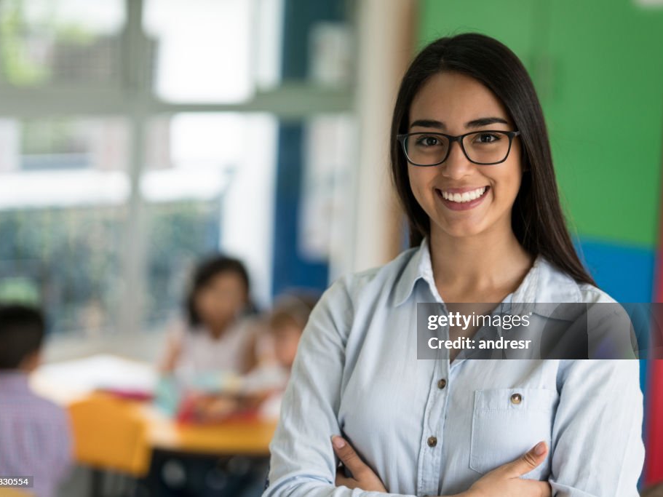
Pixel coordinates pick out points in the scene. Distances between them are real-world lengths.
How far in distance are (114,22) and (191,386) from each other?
192 cm

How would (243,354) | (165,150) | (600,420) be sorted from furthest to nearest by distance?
(165,150) → (243,354) → (600,420)

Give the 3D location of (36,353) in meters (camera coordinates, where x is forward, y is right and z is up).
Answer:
(3.06, -0.97, -0.35)

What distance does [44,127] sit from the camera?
4237mm

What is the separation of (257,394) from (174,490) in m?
0.58

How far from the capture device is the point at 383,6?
4.94 meters

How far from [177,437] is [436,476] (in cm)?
207

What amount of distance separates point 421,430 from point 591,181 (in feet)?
9.13

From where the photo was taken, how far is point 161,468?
3.60 metres

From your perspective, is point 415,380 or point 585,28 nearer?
point 415,380

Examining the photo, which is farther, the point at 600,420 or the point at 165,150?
the point at 165,150

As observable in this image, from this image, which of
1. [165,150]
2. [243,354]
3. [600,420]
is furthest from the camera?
[165,150]

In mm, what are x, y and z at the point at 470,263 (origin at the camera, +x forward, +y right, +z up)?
(1388, 210, -22)

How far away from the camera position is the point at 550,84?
4.06 m

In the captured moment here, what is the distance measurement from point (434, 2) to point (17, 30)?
2056mm

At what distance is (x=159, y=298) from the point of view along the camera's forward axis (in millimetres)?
4775

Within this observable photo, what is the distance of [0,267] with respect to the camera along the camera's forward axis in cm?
419

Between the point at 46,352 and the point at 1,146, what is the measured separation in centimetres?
98

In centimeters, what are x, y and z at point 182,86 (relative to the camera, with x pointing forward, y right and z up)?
(468, -76, 82)

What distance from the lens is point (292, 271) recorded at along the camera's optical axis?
17.3 ft

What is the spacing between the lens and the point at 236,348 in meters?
3.87

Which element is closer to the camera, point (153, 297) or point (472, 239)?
point (472, 239)

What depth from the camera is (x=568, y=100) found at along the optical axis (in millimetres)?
3963
